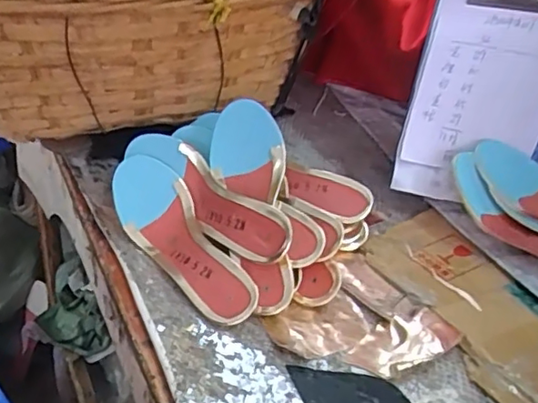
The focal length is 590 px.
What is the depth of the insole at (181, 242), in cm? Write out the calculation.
Edges: (122, 161), (240, 323)
True size ≈ 18.4 cm
Size in the image = √((240 - 122)² + (323 - 161)²) = 200 px
Depth = focal length · true size / size in the image = 590 · 18.4 / 200 = 54.3 cm
